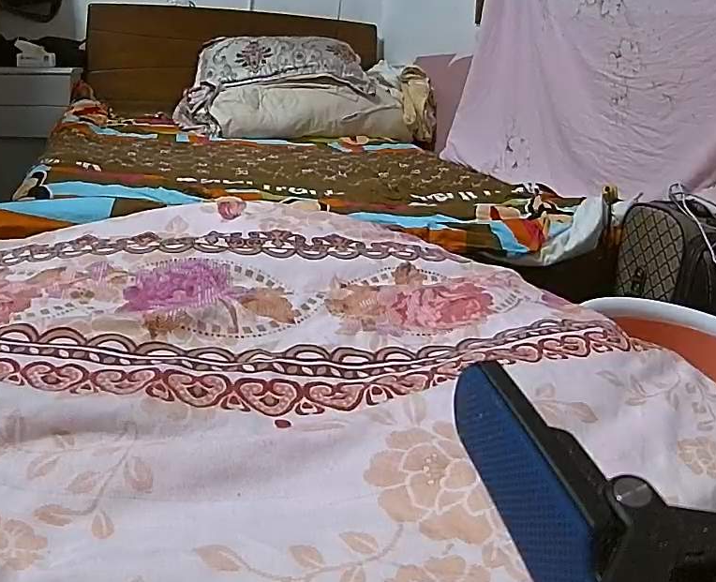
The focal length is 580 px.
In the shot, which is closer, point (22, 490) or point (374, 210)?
point (22, 490)

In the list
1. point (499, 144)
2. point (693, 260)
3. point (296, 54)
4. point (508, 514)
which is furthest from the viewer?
point (296, 54)

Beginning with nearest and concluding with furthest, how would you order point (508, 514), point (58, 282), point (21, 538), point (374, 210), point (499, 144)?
point (508, 514)
point (21, 538)
point (58, 282)
point (374, 210)
point (499, 144)

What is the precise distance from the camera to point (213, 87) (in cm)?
214.3

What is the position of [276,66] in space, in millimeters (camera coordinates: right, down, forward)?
(-308, -913, 2210)

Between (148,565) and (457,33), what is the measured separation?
7.831 ft

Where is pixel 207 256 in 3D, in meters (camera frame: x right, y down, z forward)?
(-0.102, -0.023, 0.383)

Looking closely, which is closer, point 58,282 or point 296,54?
point 58,282

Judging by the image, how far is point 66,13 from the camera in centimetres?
221.2

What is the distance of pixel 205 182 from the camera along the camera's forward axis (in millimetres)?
1227

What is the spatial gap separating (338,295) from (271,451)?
16.8cm

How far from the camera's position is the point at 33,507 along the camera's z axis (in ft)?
0.543

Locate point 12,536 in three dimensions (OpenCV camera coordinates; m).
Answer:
(-0.103, 0.085, 0.150)

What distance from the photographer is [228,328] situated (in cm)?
30.6

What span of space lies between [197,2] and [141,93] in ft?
1.767

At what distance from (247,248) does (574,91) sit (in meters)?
1.517

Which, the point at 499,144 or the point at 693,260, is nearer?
the point at 693,260

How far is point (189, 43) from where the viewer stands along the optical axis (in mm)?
2398

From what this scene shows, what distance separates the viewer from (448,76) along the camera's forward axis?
7.450 feet

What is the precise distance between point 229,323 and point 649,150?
4.607 ft

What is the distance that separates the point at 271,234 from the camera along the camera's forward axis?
1.411 feet

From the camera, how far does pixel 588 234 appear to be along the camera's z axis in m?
1.016

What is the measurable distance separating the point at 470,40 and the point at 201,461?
7.314 feet
